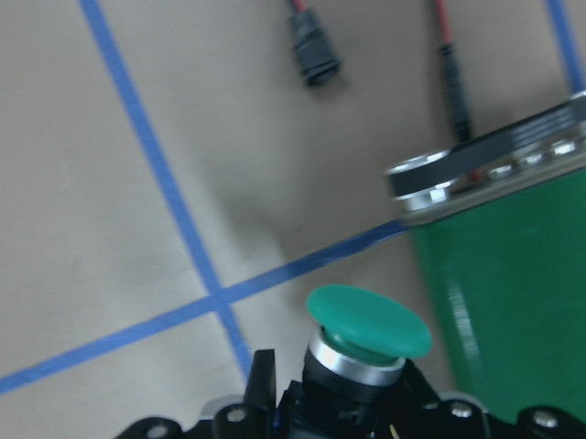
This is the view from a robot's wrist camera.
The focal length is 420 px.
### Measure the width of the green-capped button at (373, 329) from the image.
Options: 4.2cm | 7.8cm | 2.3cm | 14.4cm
4.2cm

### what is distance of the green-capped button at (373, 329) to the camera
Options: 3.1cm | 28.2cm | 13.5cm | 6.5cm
13.5cm

